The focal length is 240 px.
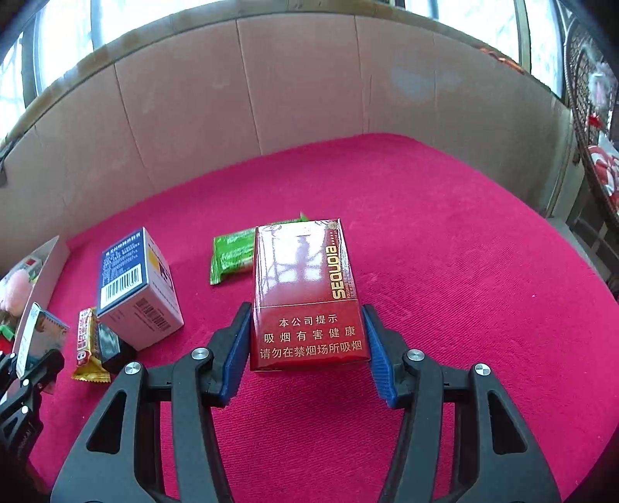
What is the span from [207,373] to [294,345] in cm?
3.8

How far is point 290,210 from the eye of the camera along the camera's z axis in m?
0.24

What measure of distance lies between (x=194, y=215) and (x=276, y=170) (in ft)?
0.43

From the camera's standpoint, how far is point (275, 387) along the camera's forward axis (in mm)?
122

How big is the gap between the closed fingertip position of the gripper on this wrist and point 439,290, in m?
0.10

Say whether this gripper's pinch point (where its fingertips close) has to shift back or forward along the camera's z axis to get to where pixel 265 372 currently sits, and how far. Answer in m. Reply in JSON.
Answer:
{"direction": "back", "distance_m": 0.027}

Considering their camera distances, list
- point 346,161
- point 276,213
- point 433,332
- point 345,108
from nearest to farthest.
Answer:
point 433,332
point 276,213
point 346,161
point 345,108

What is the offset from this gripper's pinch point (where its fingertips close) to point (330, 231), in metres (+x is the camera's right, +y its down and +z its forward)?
(0.012, -0.049, 0.002)

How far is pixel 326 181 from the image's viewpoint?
28.1 cm

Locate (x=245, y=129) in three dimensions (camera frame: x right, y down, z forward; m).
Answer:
(-0.096, -0.198, 0.332)

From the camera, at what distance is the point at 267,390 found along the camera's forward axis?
121 mm

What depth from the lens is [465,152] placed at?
510 millimetres

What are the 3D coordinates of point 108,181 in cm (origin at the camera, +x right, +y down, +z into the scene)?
(-33.4, -12.3, 28.6)

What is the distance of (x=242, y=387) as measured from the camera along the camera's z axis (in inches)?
4.83

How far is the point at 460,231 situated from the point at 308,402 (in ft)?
0.63

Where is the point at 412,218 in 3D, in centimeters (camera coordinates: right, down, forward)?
(10.2, -3.4, 21.3)

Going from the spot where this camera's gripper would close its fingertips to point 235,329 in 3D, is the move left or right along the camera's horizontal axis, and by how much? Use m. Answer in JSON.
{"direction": "left", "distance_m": 0.030}

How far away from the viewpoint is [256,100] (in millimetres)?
307

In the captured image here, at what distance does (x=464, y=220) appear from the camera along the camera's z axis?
0.20 m

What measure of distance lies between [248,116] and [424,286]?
0.34 metres

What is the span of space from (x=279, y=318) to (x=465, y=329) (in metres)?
0.12

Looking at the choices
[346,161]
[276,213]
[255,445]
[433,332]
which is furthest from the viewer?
[346,161]

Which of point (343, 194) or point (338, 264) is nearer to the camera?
point (338, 264)

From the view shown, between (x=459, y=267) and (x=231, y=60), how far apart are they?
38.5 centimetres

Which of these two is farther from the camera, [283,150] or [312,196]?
[283,150]

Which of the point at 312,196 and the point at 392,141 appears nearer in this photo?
the point at 312,196

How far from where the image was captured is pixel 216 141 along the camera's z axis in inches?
12.92
